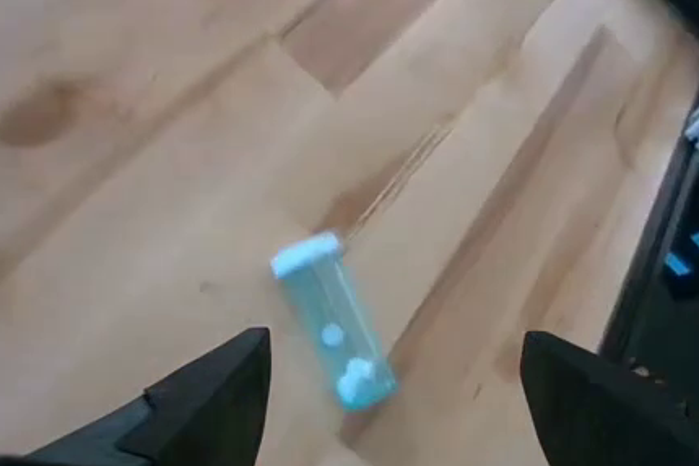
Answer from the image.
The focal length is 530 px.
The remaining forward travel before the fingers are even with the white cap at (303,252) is 90 mm.
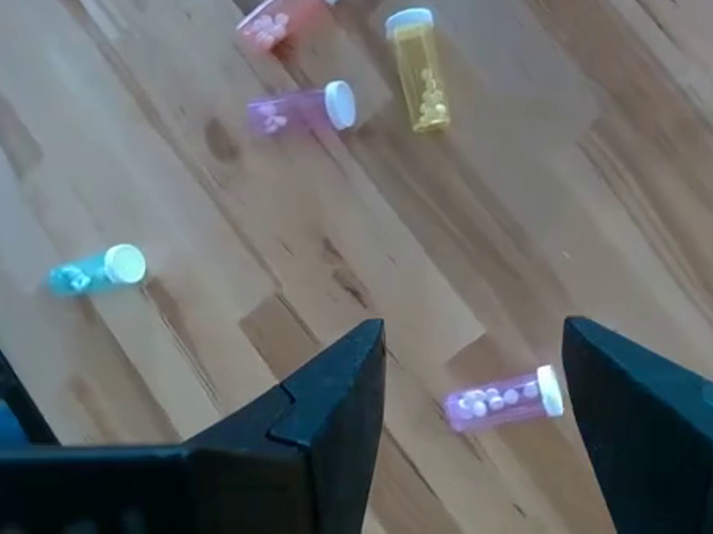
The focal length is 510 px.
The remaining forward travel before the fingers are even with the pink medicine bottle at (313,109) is 232 mm.
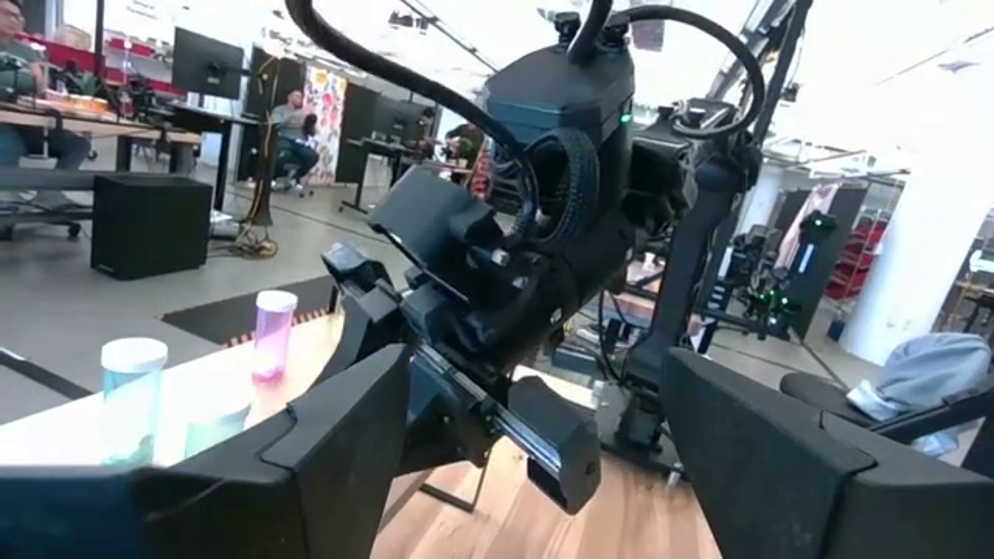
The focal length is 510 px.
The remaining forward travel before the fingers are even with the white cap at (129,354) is 119 mm.
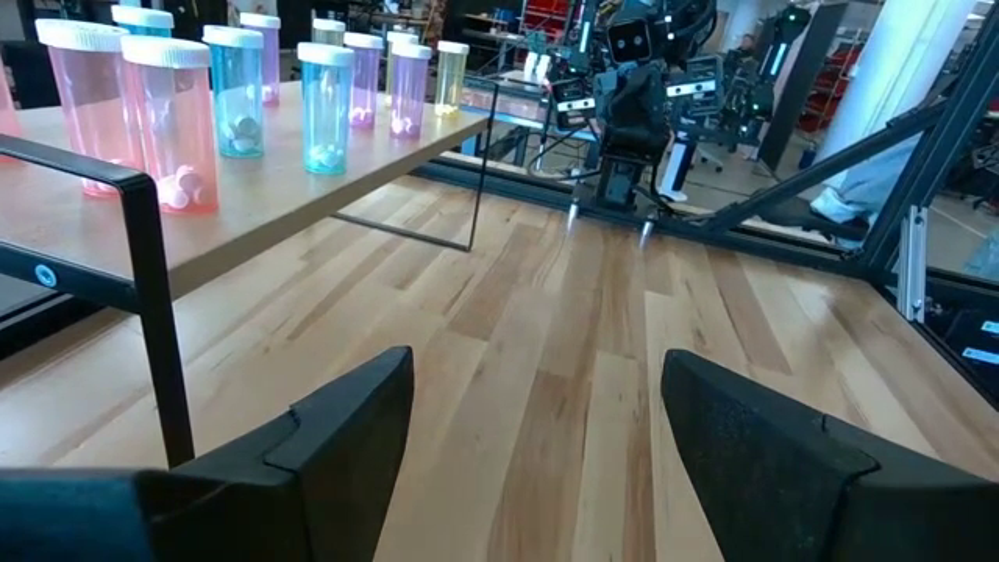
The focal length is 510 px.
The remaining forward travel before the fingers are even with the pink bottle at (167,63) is 86 mm.
